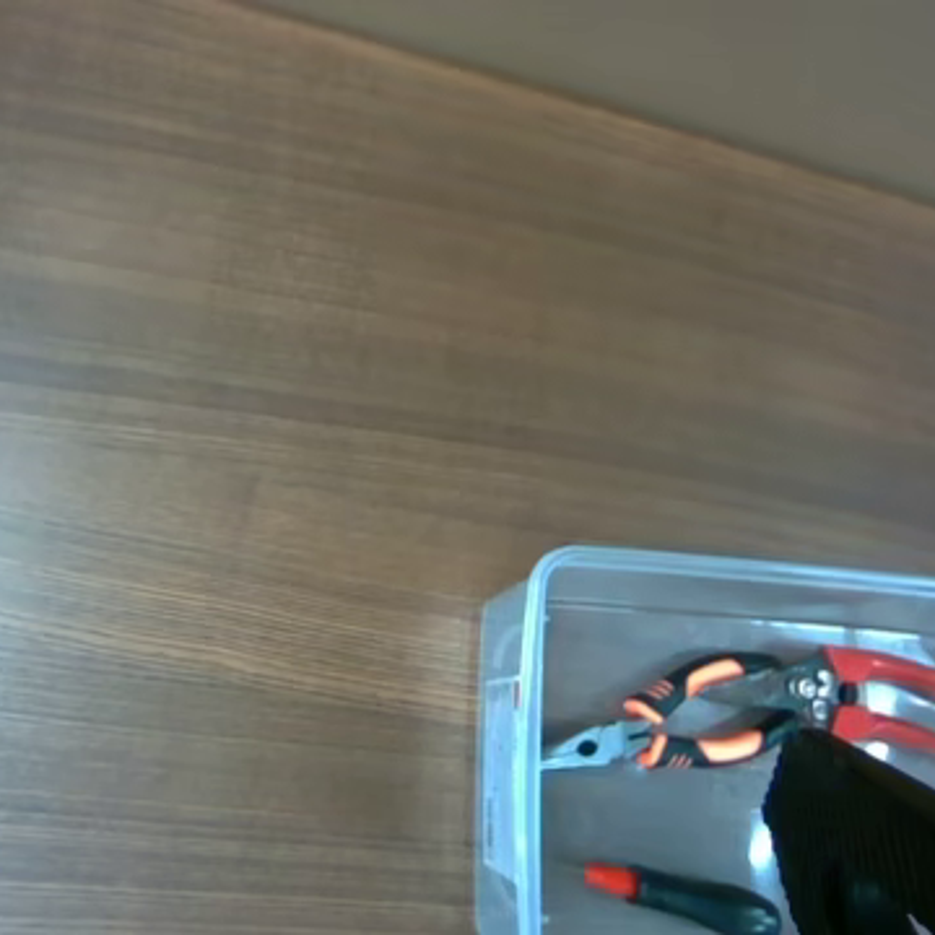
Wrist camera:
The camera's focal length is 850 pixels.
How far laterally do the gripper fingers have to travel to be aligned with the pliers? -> 8.7 inches to the right
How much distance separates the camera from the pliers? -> 17.2 inches
